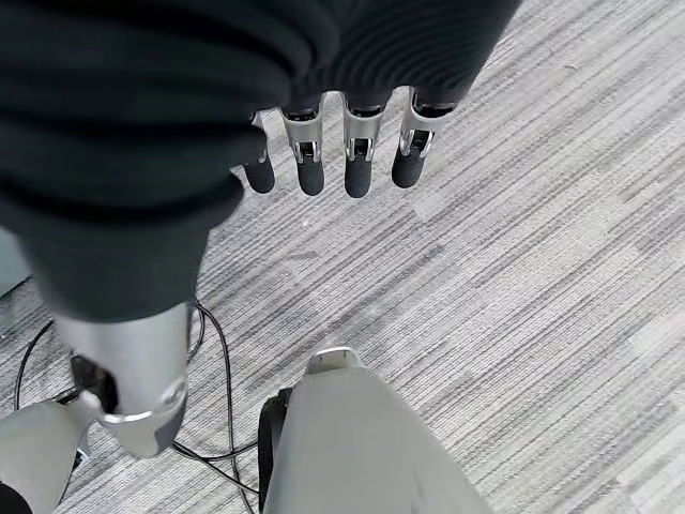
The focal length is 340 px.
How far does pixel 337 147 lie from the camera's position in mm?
515

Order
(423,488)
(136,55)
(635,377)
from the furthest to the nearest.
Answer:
(635,377), (423,488), (136,55)

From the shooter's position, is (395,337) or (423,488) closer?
(423,488)

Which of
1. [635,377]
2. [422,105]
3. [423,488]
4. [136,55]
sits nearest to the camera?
[136,55]

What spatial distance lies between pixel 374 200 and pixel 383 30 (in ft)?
1.486

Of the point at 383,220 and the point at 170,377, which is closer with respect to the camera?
the point at 170,377

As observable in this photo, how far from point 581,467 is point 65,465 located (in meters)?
0.645

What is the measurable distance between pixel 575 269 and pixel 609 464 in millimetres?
284

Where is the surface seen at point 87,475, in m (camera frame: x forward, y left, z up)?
(0.504, 0.354, -0.302)

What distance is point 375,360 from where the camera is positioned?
0.497 metres

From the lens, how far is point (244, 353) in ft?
1.651

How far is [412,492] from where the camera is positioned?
0.160m

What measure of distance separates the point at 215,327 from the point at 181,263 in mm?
455

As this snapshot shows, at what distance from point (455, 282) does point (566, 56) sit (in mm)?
383

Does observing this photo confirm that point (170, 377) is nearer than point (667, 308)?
Yes

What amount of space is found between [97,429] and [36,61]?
612mm

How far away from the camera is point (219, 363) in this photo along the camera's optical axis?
0.504 metres

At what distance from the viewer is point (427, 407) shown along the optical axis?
0.494 m

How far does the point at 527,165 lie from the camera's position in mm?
505

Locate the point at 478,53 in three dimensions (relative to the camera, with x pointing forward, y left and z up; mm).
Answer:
(72, -33, 47)

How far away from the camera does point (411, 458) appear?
0.589 ft

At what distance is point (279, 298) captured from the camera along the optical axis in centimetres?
50.5

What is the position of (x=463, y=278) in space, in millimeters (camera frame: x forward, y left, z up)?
(500, -204, -9)
